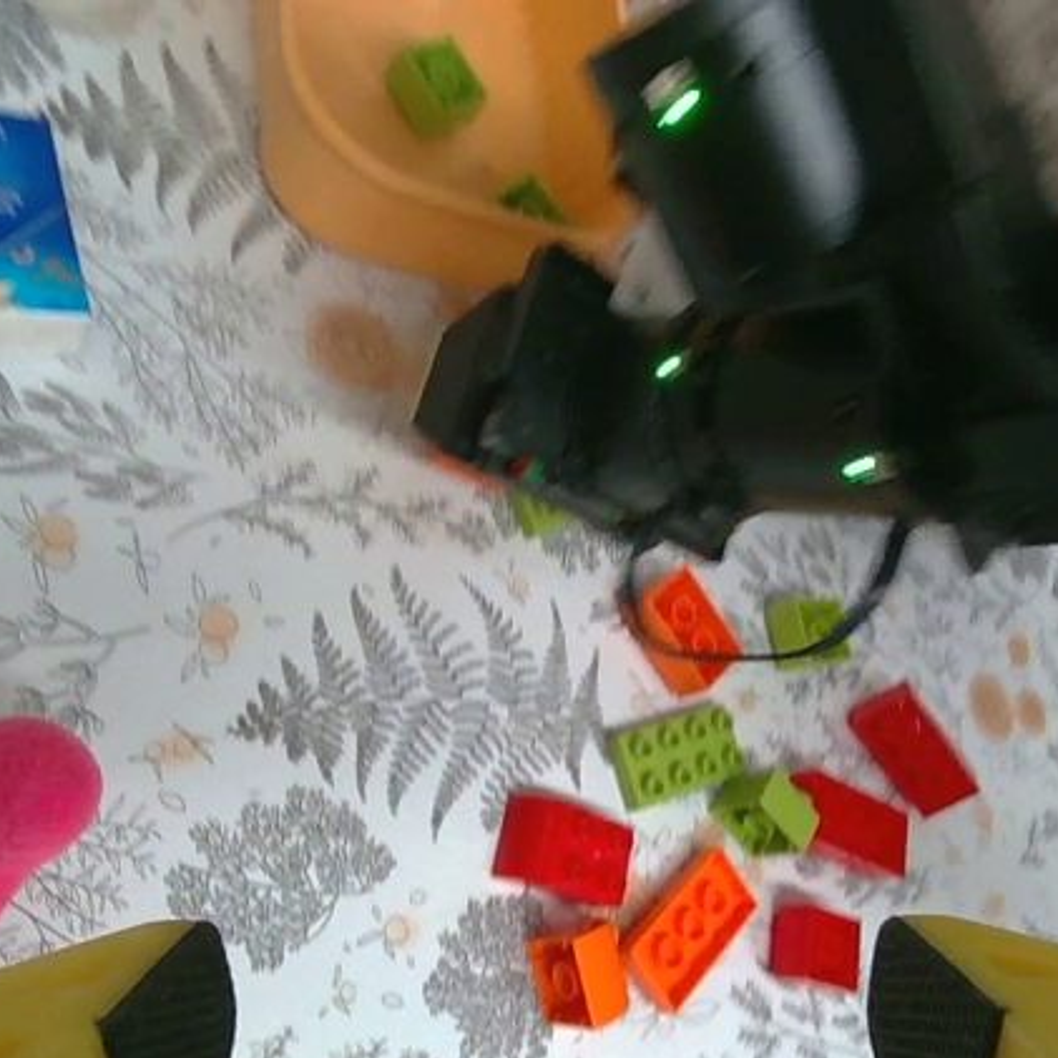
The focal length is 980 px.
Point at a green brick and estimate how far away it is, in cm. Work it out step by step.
Pixel: (677, 755)
Edge pixels: (665, 718), (688, 793)
Apparent size = √((688 − 665)² + (793 − 718)²) = 78 px
True size ≈ 3.2 cm
Depth = focal length × true size / apparent size = 980 × 3.2 / 78 = 40.2 cm
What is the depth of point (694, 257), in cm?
20.3
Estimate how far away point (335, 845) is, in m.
0.333
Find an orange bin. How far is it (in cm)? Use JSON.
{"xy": [390, 199], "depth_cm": 35.4}
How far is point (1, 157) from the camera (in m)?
0.307
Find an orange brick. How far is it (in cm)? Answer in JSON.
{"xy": [687, 931], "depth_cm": 39.2}
